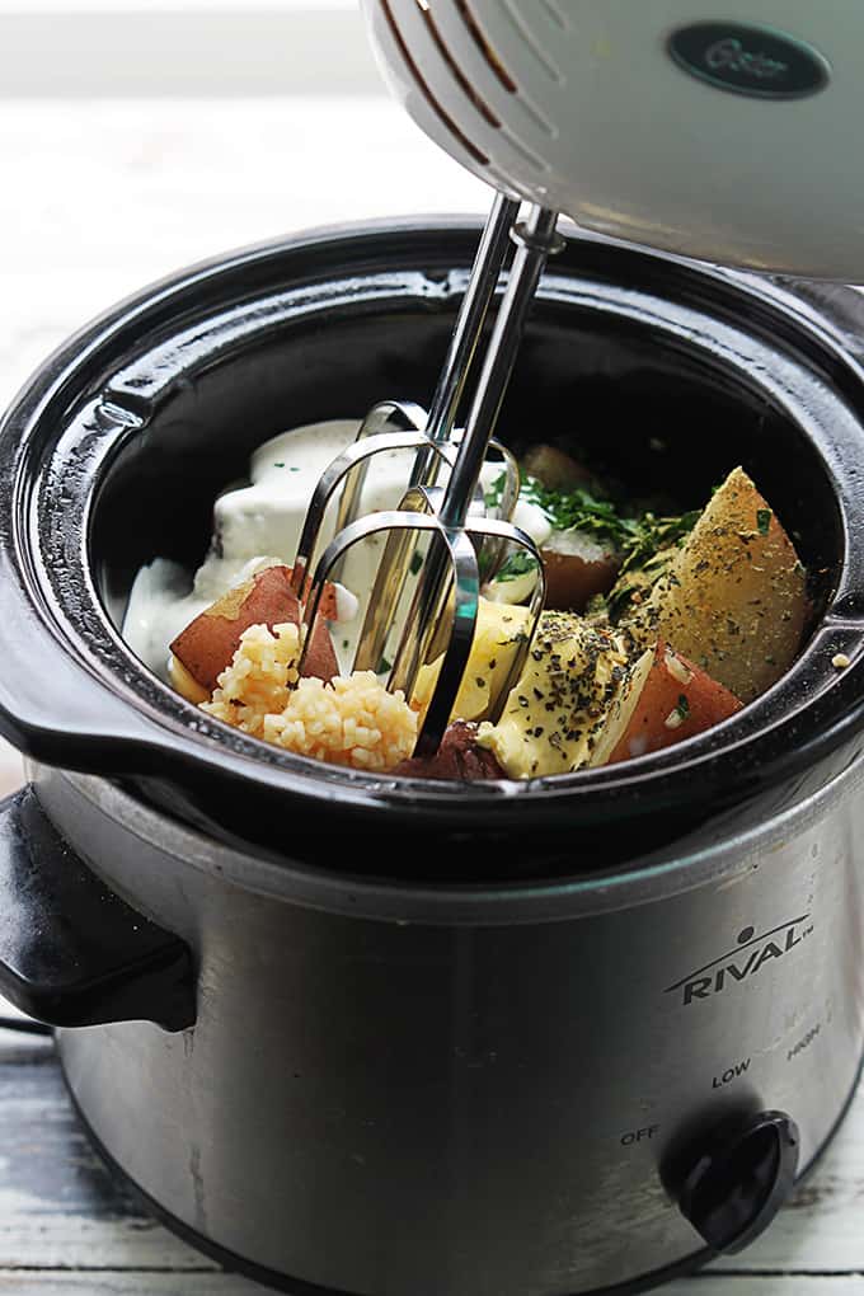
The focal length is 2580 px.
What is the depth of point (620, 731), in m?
0.67
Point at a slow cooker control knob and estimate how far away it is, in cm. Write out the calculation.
Position in the image: (740, 1179)
Endpoints: (704, 1238), (783, 1112)
Size in the image = sqrt((783 - 704)**2 + (1238 - 1112)**2) = 149 px
True size ~ 4.0 cm
Depth = focal length * true size / size in the image = 2580 * 4.0 / 149 = 69.3 cm
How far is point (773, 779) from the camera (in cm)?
62.4
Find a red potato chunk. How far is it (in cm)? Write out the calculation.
Position in the image: (247, 613)
Endpoints: (172, 646), (334, 609)
Size in the image = sqrt((334 - 172)**2 + (646 - 609)**2) = 166 px
True size ~ 4.6 cm
Depth = focal length * true size / size in the image = 2580 * 4.6 / 166 = 71.5 cm
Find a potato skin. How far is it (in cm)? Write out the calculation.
Position in the image: (731, 595)
Endpoints: (726, 686), (738, 468)
Size in the image = sqrt((738 - 726)**2 + (686 - 468)**2) = 218 px
True size ~ 6.1 cm
Depth = focal length * true size / size in the image = 2580 * 6.1 / 218 = 72.2 cm
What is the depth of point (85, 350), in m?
0.74
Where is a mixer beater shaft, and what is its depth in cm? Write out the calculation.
Position in the image: (442, 502)
Endpoints: (418, 755), (508, 198)
Size in the image = sqrt((508 - 418)**2 + (755 - 198)**2) = 564 px
True size ~ 14.8 cm
Depth = focal length * true size / size in the image = 2580 * 14.8 / 564 = 67.7 cm
